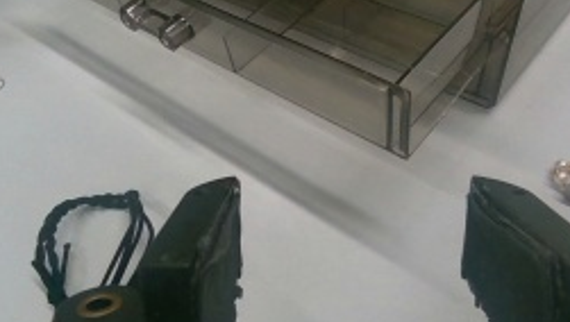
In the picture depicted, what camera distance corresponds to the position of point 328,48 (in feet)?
0.836

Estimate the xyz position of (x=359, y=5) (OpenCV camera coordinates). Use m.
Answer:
(0.035, -0.071, 0.227)

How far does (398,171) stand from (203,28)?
0.094 meters

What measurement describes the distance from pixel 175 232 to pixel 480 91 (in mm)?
172

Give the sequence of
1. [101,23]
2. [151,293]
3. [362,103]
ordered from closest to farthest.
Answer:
[151,293] → [362,103] → [101,23]

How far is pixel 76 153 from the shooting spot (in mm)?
227

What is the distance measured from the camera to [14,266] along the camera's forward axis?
0.190 metres

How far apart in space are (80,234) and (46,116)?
0.259 ft

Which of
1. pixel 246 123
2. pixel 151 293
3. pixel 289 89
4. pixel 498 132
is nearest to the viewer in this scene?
pixel 151 293

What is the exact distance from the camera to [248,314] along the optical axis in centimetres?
16.6

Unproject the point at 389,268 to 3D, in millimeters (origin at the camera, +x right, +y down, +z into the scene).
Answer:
(37, 38, 170)

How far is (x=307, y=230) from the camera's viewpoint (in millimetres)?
185

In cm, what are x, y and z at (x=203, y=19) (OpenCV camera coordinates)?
(-3.0, -5.2, 18.6)

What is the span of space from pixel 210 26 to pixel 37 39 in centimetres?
15.5

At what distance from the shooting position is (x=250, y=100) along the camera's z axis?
23.6 centimetres

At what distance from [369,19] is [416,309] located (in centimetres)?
13.4

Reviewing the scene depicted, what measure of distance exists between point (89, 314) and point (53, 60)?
0.245 meters

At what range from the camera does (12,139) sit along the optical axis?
237 mm

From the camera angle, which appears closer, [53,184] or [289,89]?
[289,89]

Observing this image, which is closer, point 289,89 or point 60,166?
point 289,89

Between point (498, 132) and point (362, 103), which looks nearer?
point (362, 103)

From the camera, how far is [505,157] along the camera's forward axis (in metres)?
0.196

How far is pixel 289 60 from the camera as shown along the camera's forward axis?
165 millimetres
